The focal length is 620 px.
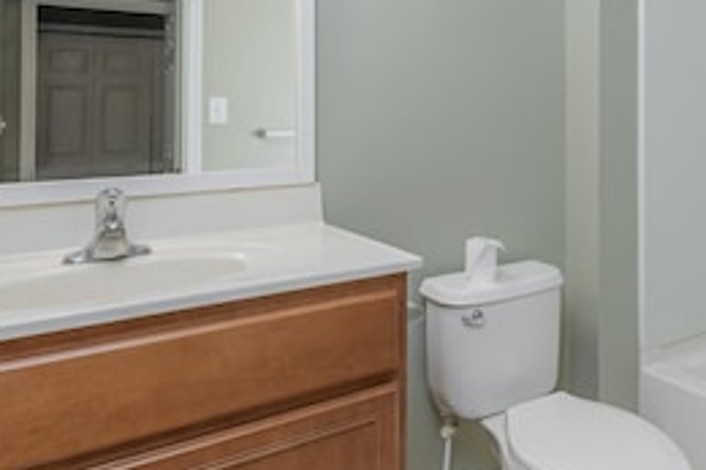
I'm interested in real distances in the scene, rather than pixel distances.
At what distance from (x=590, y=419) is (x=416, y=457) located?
1.72 ft

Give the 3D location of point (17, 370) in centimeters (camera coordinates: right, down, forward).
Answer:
(-39, 15, 95)

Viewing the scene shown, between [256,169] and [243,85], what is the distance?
20 centimetres

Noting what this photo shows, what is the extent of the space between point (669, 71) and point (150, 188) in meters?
1.49

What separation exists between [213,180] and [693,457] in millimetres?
1513

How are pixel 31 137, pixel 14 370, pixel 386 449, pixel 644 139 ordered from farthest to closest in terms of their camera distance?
pixel 644 139
pixel 31 137
pixel 386 449
pixel 14 370

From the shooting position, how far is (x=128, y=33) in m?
1.44

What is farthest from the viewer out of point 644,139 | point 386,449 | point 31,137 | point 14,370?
point 644,139

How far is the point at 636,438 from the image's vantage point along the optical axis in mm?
1343

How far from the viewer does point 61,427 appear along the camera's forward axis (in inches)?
38.7

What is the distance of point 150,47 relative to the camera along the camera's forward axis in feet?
4.78

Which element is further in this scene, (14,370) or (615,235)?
(615,235)

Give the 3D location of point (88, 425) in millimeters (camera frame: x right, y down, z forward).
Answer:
(-324, 237, 997)

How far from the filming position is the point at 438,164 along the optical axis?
5.55ft

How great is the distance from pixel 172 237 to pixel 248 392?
528mm

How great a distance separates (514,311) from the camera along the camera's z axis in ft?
5.08

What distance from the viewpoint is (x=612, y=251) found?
1757mm

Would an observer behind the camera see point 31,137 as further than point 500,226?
No

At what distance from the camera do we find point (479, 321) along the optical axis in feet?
5.02

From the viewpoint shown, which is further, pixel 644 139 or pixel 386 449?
pixel 644 139

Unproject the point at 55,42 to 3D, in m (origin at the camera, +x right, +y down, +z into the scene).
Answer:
(-0.58, -0.41, 1.41)

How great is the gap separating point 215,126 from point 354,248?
0.47 m

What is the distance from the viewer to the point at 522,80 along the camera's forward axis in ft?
5.69
